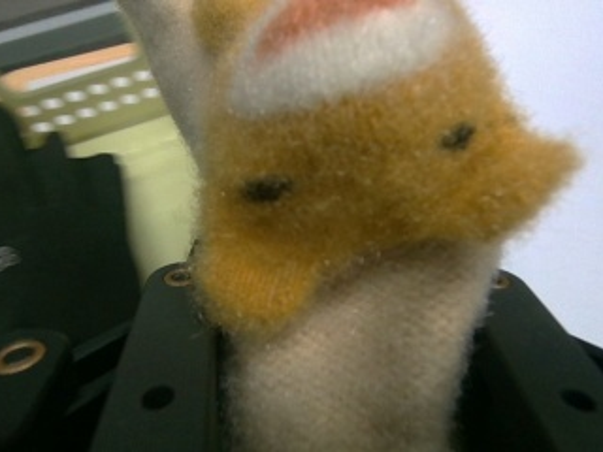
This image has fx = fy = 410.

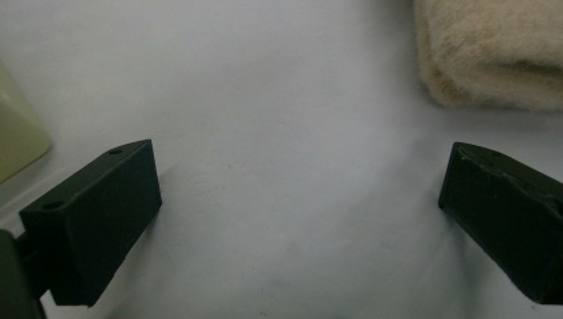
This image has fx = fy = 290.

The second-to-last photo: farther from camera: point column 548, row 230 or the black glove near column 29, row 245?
point column 548, row 230
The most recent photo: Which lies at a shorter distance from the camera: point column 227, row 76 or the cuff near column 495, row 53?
the cuff near column 495, row 53
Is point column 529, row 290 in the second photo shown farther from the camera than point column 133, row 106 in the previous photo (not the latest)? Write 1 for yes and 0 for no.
0
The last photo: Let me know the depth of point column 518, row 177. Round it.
6 cm
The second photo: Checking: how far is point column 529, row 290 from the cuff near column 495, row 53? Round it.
6 cm
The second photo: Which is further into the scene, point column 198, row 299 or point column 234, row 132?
point column 234, row 132
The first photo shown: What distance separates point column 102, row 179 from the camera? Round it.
23 cm
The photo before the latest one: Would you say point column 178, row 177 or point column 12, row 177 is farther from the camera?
point column 178, row 177
